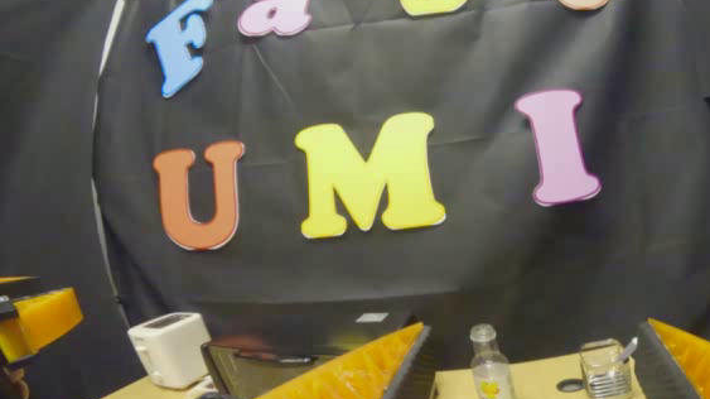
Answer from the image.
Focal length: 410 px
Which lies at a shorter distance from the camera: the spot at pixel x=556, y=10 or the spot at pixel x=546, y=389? It looks like the spot at pixel x=546, y=389 is nearer.
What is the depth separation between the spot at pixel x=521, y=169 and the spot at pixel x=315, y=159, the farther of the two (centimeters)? The spot at pixel x=315, y=159 sits 14.5 cm further back.
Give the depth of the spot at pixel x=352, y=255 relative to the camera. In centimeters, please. Approximately 97.4 cm.
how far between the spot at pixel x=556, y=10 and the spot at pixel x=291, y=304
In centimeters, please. Looks like 110.5 cm.
